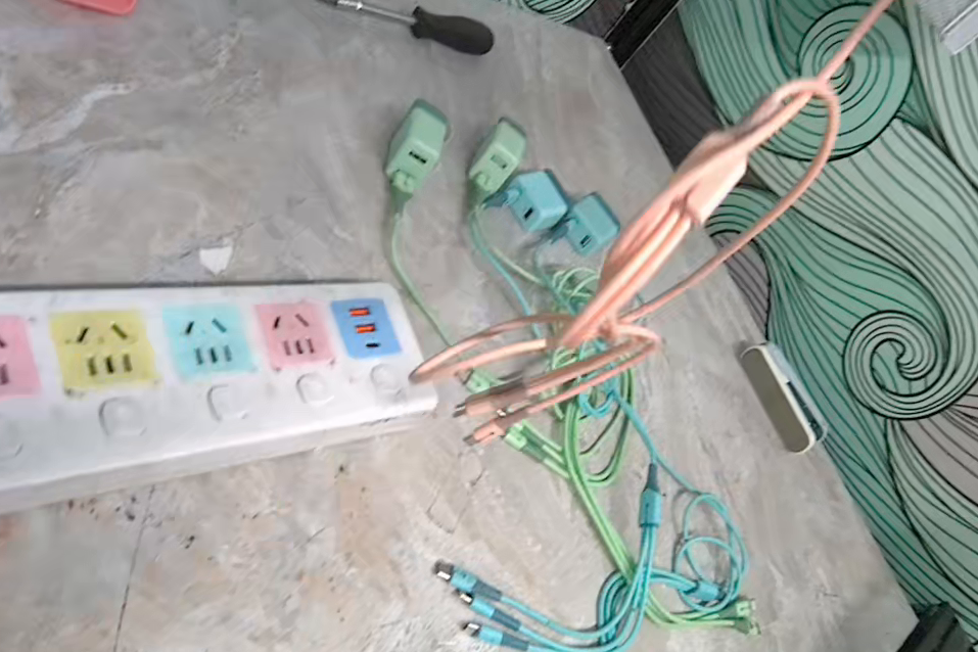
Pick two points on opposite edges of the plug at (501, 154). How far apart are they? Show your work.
Actual size ≈ 6.3 cm
Opposite edges: (476, 195), (518, 127)
Size in pixels = √((518 - 476)² + (195 - 127)²) = 80 px
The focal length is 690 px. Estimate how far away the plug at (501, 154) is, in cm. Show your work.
Depth = focal length · actual size / size in pixels = 690 · 6.3 / 80 = 54.3 cm
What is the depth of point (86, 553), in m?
0.276
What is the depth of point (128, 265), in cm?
34.3
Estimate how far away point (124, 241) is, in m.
0.347
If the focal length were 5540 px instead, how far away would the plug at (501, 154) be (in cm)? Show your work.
Depth = focal length · actual size / size in pixels = 5540 · 6.3 / 80 = 436.3 cm
